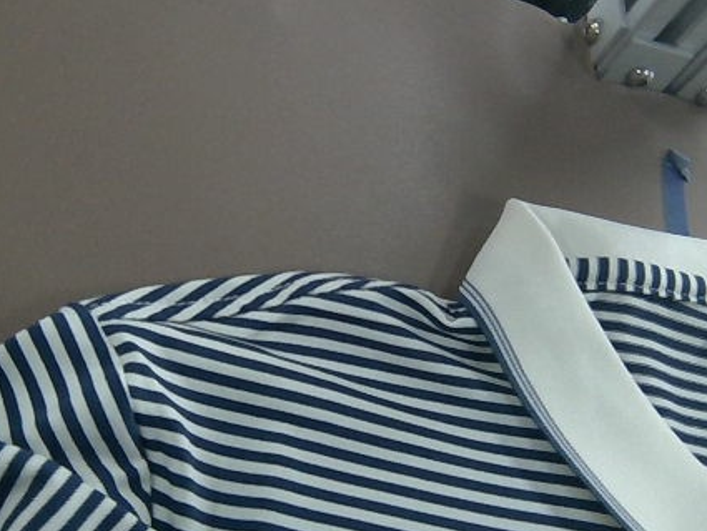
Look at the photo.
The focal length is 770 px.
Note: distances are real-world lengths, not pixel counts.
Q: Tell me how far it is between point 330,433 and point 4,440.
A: approx. 8.4 cm
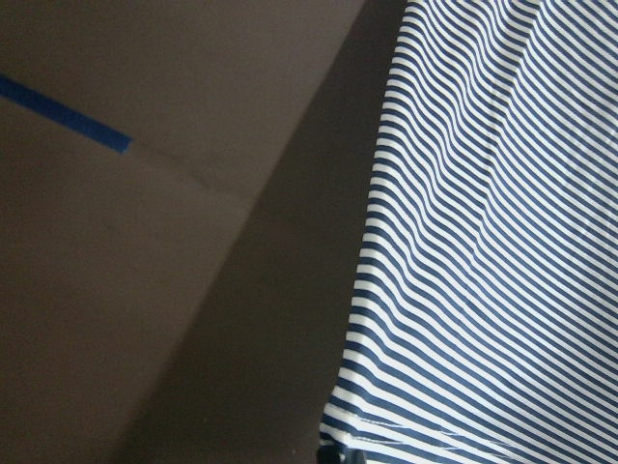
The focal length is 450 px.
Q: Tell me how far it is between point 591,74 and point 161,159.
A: approx. 27.8 cm
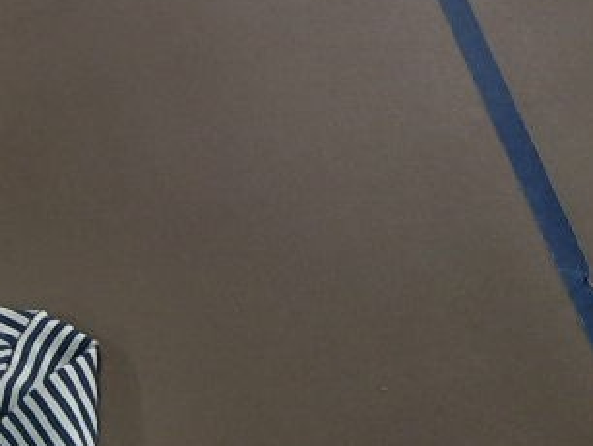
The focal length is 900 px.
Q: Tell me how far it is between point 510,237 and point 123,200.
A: approx. 15.1 cm
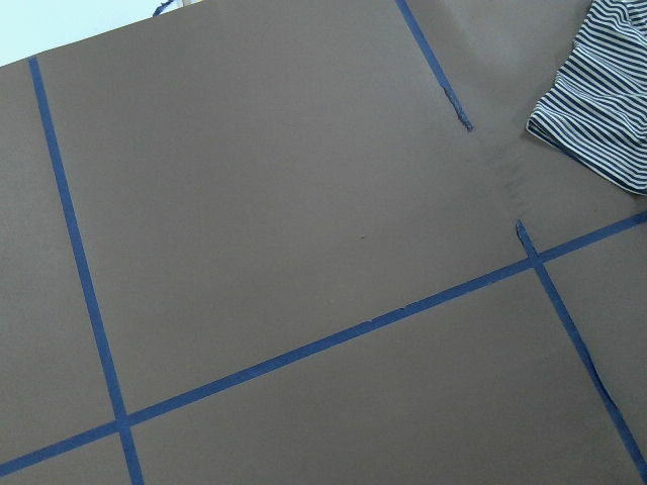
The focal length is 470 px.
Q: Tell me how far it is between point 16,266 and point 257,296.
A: approx. 23.5 cm
